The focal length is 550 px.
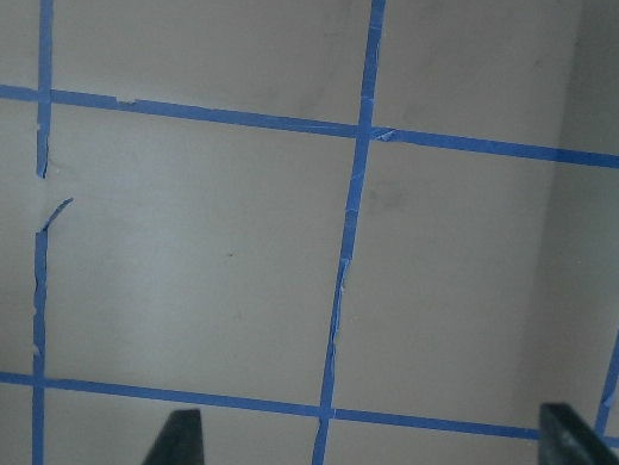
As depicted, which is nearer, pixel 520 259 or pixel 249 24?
pixel 249 24

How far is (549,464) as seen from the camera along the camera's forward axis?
0.453 feet

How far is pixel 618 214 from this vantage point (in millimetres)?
433

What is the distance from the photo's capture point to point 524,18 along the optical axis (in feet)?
1.317

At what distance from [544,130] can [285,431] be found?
329mm

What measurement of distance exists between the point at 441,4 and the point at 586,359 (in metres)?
0.313

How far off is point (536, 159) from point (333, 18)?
18.9 cm

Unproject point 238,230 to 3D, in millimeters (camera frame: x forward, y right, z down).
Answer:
(447, -57, -2)

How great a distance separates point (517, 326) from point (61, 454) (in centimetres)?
41.2

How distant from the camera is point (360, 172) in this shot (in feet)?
1.419

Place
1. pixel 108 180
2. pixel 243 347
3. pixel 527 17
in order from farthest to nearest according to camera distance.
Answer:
pixel 243 347 > pixel 108 180 > pixel 527 17

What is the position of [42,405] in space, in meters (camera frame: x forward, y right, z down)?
(0.490, -0.231, 0.150)

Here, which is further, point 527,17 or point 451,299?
point 451,299

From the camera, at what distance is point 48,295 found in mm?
465

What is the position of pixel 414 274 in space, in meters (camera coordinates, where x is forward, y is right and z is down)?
(0.451, 0.086, 0.034)

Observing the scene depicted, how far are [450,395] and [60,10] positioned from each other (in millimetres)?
436

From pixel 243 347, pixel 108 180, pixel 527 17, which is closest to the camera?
pixel 527 17

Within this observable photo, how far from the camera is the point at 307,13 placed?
40.6 cm

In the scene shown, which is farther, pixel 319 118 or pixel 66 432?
pixel 66 432

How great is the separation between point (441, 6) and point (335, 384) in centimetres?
31.4

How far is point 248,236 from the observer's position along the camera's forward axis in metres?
0.448

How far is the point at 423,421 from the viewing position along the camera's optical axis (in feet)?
1.576

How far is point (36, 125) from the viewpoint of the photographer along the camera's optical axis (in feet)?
1.420
